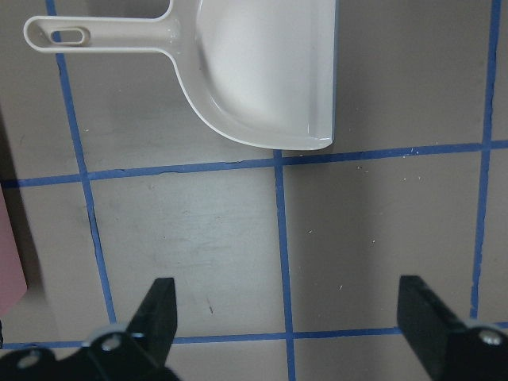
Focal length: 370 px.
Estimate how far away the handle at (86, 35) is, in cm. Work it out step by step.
Actual span ≈ 13.3 cm
Edges: (26, 39), (179, 31)
Span in pixels = √((179 - 26)² + (39 - 31)²) = 153 px
Depth = focal length × actual span / span in pixels = 370 × 13.3 / 153 = 32.2 cm
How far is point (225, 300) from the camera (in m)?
0.49
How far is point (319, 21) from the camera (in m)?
0.39
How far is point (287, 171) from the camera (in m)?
0.44
